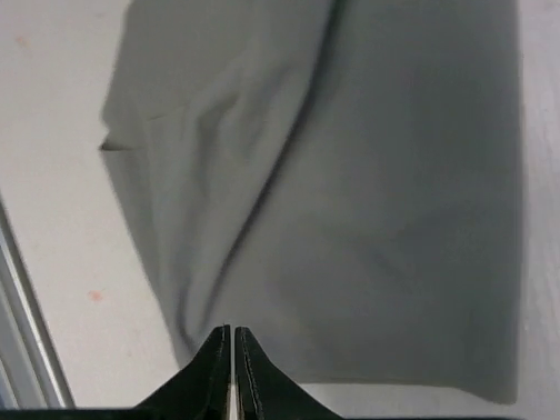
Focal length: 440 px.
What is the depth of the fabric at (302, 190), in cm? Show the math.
Physical size: about 16.7 cm
Edges: (116, 190), (521, 190)
Size in pixels = 521 - 116 = 405 px
Depth = focal length * physical size / size in pixels = 440 * 16.7 / 405 = 18.1 cm
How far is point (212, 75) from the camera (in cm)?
17.7
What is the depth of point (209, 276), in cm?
19.9
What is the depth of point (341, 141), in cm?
16.0
